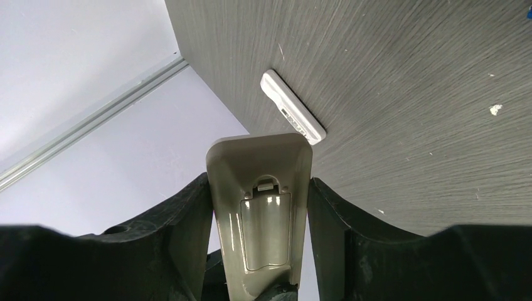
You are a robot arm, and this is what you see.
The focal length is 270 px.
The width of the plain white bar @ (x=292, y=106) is 36 mm.
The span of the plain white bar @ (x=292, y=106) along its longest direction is 131 mm.
